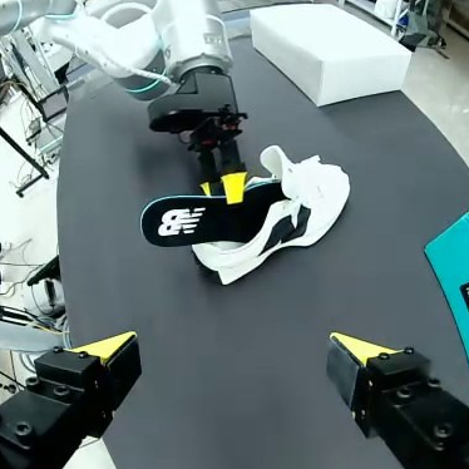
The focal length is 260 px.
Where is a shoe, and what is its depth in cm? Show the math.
Pixel: (300, 218)
Edges: (226, 284), (319, 159)
Size in pixels = √((319 - 226)² + (284 - 159)²) = 156 px
Actual size ≈ 25.0 cm
Depth = focal length · actual size / size in pixels = 260 · 25.0 / 156 = 41.7 cm
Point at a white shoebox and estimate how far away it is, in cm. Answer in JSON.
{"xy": [331, 53], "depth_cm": 42.6}
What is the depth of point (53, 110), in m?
1.380
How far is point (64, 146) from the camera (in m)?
0.626
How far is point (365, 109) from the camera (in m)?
0.537
